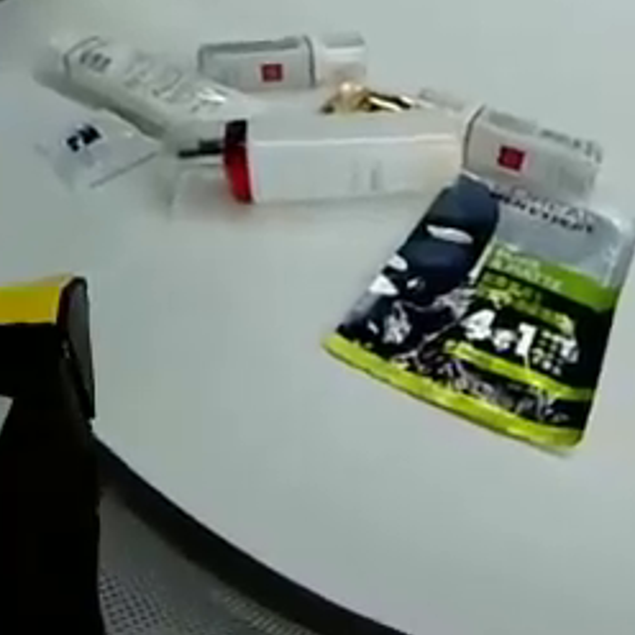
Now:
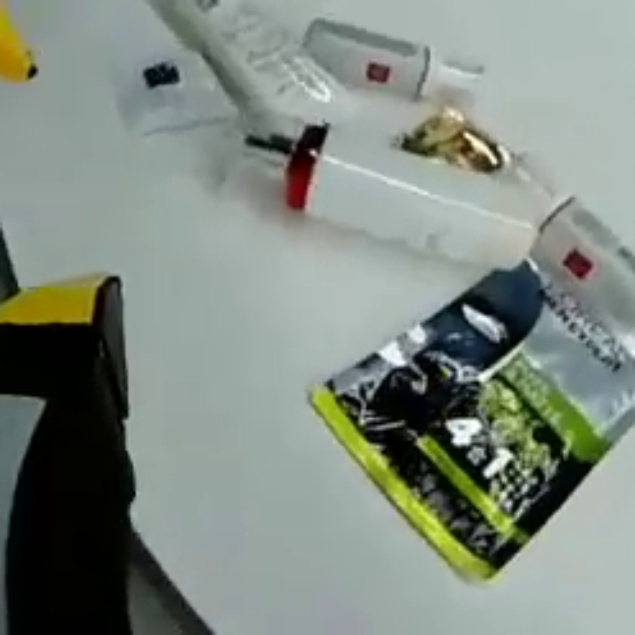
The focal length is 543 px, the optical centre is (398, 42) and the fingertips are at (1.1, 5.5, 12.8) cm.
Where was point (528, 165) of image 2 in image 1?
[432, 97]
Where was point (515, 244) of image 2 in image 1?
[448, 159]
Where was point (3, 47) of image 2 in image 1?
out of view
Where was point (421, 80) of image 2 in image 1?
[311, 66]
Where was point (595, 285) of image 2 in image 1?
[535, 172]
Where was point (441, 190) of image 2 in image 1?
[363, 134]
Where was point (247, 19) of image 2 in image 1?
[141, 65]
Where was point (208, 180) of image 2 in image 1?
[159, 205]
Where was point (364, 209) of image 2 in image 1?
[304, 175]
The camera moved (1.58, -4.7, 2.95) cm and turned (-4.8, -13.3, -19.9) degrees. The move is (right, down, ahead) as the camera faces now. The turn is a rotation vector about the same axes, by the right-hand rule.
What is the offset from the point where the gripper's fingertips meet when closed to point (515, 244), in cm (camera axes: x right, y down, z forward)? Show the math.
Match in image 1: (448, 159)
Lens distortion: too large to triangulate
Depth ≈ 25.8 cm
Right of the camera ≈ 6.0 cm
Down from the camera ≈ 10.3 cm
Offset = (right, down, depth) − fingertips = (6.0, 10.3, 25.8) − (1.1, 5.5, 12.8) = (4.9, 4.8, 13.0) cm
Would closing now pinch that exact spot? no
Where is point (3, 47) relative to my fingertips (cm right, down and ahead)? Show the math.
Match in image 1: out of view, so can't triangulate
Depth ≈ 13.5 cm
Right of the camera ≈ -12.1 cm
Down from the camera ≈ 0.2 cm
Offset = (right, down, depth) − fingertips = (-12.1, 0.2, 13.5) − (1.1, 5.5, 12.8) = (-13.2, -5.3, 0.7) cm
Would closing now pinch that exact spot? no
